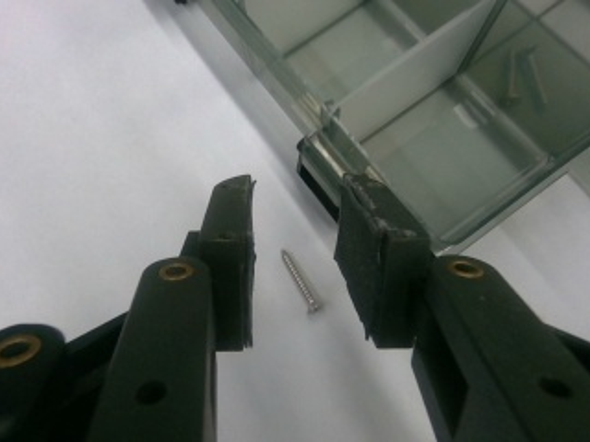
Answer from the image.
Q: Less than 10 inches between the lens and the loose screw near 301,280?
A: Yep
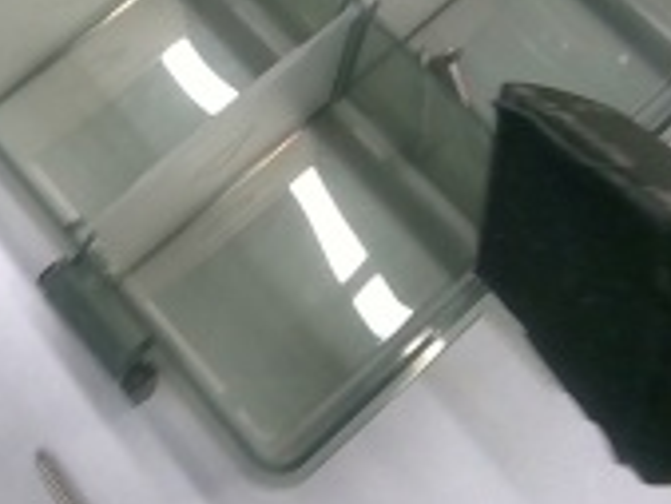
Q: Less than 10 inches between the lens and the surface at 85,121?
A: Yep
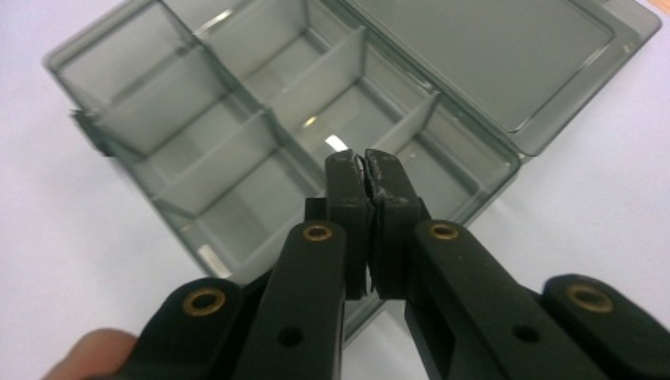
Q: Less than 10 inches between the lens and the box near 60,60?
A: Yep
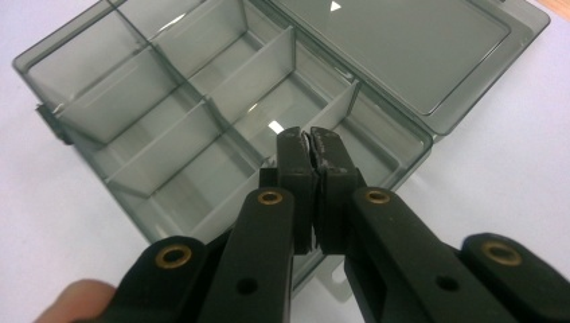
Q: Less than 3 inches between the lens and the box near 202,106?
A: Nope
